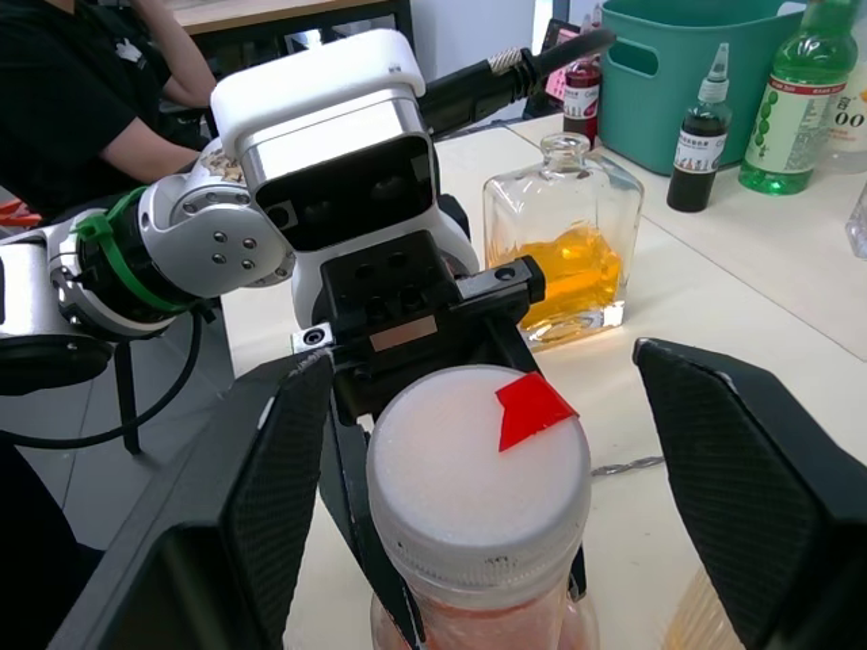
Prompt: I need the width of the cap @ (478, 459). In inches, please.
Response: About 1.3 in, judging by the image.

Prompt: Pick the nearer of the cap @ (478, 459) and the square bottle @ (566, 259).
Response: Pretty sure it's the cap.

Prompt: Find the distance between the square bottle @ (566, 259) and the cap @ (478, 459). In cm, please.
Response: About 28.1 cm.

